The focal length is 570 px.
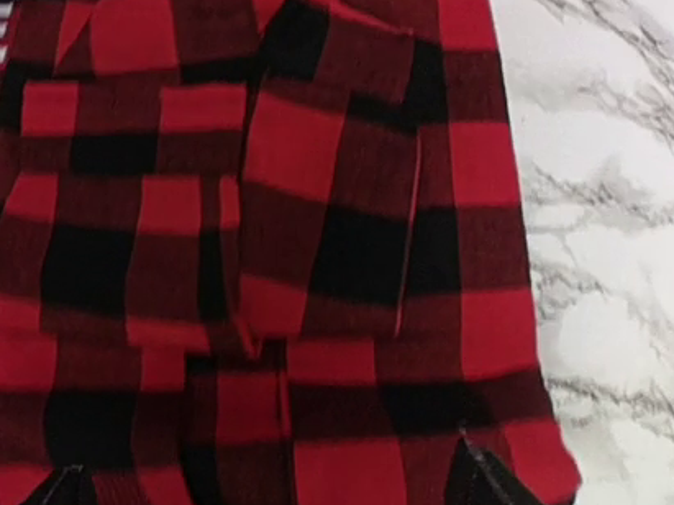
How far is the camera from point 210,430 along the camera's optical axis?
207 millimetres

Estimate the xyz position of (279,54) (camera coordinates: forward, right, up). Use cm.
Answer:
(22.8, -2.3, 8.3)

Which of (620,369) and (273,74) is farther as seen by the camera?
(620,369)

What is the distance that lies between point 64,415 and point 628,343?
0.260m

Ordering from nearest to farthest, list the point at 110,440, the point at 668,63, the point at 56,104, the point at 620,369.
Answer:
the point at 110,440, the point at 56,104, the point at 620,369, the point at 668,63

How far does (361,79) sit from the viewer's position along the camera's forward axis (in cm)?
23.1

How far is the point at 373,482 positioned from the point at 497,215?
12.8 cm

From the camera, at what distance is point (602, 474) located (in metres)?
0.247

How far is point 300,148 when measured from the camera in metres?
0.228

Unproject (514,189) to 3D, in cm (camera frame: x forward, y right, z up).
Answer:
(25.4, 8.3, 2.8)

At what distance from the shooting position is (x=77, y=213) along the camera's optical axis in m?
0.219

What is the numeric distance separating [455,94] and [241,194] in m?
0.110

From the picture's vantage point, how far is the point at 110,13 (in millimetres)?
228

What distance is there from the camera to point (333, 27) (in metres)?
0.231

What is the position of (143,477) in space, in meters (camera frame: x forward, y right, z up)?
(0.192, -0.070, -0.086)

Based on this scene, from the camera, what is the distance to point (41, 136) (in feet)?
0.717

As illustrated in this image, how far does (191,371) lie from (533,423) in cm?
14.4

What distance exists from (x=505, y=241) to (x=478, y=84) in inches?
2.96

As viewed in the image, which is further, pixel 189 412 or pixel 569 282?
pixel 569 282

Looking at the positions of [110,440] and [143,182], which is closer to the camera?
[110,440]

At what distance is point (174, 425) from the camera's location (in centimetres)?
20.1

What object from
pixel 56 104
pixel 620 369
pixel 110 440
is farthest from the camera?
pixel 620 369

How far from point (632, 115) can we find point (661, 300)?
9.8 cm
